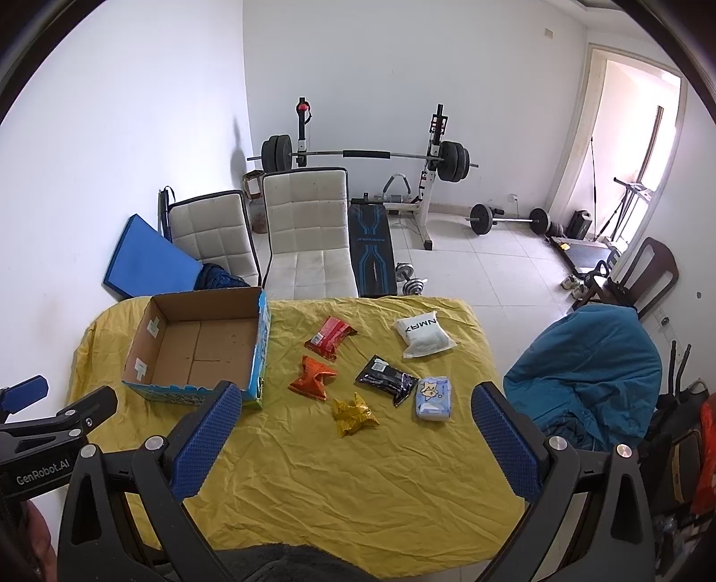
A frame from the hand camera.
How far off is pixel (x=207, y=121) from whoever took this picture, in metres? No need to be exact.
1.16

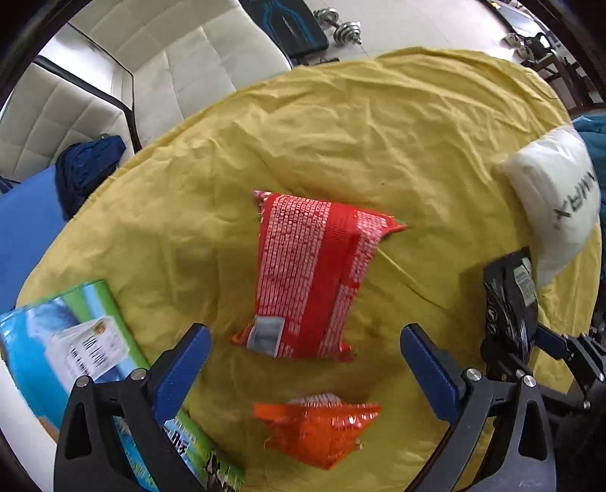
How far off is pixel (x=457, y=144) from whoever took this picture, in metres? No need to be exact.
0.10

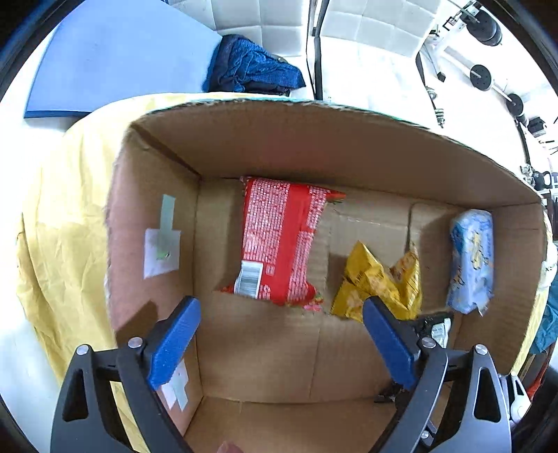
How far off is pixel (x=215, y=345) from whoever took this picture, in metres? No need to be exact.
0.18

